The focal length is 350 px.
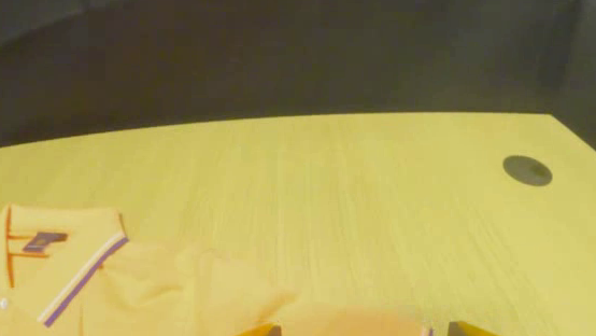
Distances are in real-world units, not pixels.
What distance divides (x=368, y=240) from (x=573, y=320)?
0.513ft

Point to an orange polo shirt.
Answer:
(30, 305)

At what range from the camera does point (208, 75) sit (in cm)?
39.7

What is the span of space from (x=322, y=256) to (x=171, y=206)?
5.51 inches

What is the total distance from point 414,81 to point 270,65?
17.8cm

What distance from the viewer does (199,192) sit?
0.291m

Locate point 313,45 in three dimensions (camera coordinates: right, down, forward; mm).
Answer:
(13, -161, 377)

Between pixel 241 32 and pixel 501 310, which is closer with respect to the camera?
pixel 501 310

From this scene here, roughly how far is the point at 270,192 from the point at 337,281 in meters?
0.111

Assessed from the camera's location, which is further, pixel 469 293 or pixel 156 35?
pixel 156 35

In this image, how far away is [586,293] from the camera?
0.154 m

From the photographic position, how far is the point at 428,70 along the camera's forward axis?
38.9 cm

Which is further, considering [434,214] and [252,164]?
[252,164]

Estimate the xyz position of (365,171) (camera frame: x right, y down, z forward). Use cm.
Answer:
(5.9, 0.4, 29.9)

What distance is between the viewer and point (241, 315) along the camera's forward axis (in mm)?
183

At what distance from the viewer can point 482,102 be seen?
1.340 feet

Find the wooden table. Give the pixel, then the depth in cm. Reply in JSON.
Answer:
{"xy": [342, 208], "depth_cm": 25.8}

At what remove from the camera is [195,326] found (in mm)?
175

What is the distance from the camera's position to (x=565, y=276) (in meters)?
0.171
